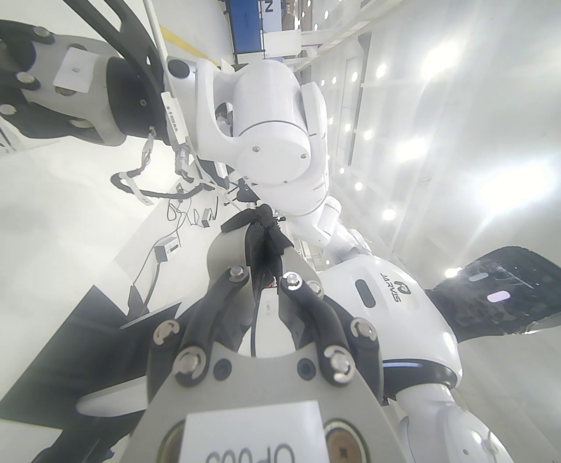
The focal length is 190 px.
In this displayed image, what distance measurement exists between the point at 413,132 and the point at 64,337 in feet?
17.120

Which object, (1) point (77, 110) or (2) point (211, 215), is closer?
(1) point (77, 110)

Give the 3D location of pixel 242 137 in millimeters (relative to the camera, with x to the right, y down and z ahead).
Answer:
(-23, -79, 166)

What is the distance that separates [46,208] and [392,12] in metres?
6.496

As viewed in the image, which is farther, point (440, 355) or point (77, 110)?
point (440, 355)

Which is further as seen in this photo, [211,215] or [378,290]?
[211,215]

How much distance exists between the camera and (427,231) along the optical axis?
380.9 centimetres

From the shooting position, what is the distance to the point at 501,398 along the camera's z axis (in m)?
2.692

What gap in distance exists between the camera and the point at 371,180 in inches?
200.89

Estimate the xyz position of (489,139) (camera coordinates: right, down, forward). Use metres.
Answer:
(3.136, -1.289, 2.786)

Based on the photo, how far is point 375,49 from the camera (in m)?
4.530

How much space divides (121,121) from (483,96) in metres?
4.518

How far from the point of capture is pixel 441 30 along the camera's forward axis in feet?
10.553

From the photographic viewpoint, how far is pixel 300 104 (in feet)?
0.596

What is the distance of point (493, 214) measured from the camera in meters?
2.831

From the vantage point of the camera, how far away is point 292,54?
5851mm

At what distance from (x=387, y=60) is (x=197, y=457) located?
6204 millimetres

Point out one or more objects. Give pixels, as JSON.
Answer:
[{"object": "thin black strip", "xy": [254, 315]}]
